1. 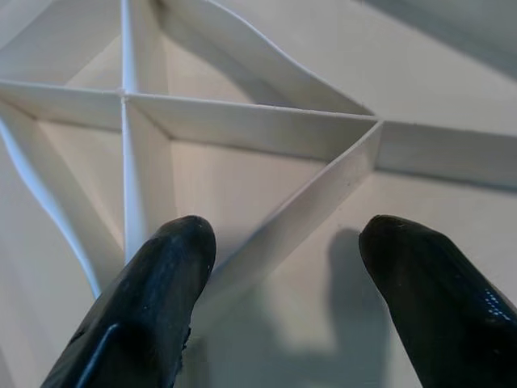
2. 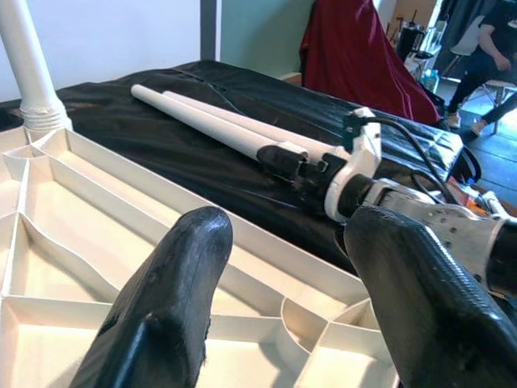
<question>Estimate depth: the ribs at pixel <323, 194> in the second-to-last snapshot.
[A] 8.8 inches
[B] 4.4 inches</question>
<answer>[B] 4.4 inches</answer>
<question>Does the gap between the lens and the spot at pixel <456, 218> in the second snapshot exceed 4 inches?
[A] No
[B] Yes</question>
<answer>[B] Yes</answer>
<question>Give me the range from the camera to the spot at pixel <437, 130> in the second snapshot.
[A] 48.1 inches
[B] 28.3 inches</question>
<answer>[B] 28.3 inches</answer>
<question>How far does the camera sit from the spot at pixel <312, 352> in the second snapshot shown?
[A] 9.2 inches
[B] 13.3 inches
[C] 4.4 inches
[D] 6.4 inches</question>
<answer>[A] 9.2 inches</answer>
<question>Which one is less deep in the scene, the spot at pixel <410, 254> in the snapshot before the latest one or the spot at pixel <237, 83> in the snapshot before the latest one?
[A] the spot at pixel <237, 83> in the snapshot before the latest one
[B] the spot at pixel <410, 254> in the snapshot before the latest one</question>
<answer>[B] the spot at pixel <410, 254> in the snapshot before the latest one</answer>
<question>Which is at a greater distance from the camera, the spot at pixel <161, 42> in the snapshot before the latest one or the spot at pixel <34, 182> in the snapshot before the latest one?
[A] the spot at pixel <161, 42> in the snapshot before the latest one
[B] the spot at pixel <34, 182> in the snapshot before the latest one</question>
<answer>[A] the spot at pixel <161, 42> in the snapshot before the latest one</answer>
